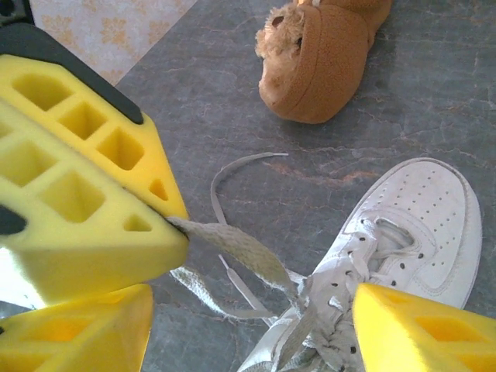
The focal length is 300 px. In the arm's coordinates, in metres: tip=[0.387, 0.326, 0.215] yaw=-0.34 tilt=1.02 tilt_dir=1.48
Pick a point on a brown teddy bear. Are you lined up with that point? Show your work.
Brown teddy bear: at (318, 62)
Spot straight below the gripper: (307, 319)
Error right in the picture ≈ 0.024 m
Error up in the picture ≈ 0.217 m
Picture right, in the arm's axes = (cos(yaw), sin(yaw)) = (cos(-0.34), sin(-0.34)) = (0.943, -0.333)
Picture up, in the arm's axes = (-sin(yaw), cos(yaw)) = (0.333, 0.943)
Move = error right × picture right + error up × picture up = 0.024 × (0.943, -0.333) + 0.217 × (0.333, 0.943) = (0.095, 0.197) m
New position = tip + move = (0.387, 0.326) + (0.095, 0.197) = (0.482, 0.523) m
Distance to move = √(0.095² + 0.197²) = 0.219 m
Lined up (within 0.02 m)? 0.219 ≥ 0.02, so no
